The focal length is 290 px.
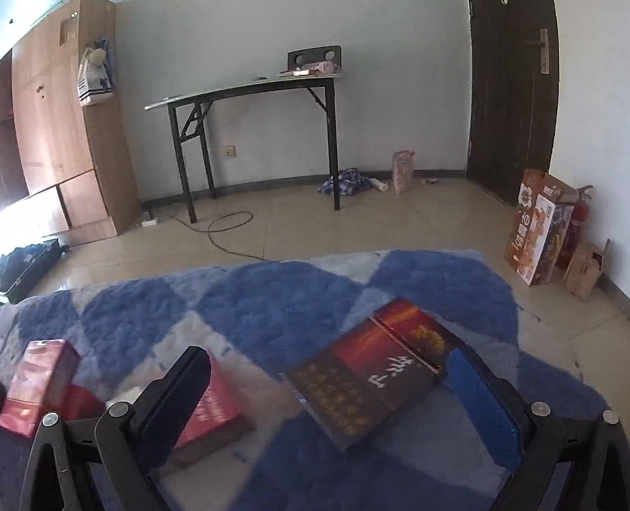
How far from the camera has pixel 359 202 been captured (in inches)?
59.41

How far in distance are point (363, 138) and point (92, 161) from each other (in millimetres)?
1588

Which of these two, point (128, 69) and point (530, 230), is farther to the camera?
point (128, 69)

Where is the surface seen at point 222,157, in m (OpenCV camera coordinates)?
(-0.569, -0.600, 1.644)

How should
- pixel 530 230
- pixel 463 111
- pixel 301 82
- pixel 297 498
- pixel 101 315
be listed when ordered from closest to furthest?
1. pixel 297 498
2. pixel 101 315
3. pixel 530 230
4. pixel 301 82
5. pixel 463 111

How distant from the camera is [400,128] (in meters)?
1.645

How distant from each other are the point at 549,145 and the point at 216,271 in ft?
5.001

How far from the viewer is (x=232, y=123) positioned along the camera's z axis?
1.547 metres

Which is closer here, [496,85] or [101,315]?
[101,315]

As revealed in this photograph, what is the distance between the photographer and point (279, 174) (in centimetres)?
173.3

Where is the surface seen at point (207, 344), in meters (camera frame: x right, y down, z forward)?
(-0.075, 0.061, 0.187)

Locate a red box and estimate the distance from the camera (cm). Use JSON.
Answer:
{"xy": [217, 413], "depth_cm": 13.1}

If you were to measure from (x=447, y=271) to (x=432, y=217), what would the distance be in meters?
1.204

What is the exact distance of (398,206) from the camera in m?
1.456

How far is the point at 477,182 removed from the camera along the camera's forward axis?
170.4 cm

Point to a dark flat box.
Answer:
[372, 376]

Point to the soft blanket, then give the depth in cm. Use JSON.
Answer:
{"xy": [278, 310], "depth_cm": 21.1}

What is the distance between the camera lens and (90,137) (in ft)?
3.669

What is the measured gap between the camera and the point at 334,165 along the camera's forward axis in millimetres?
1295

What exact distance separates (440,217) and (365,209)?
1.229 ft
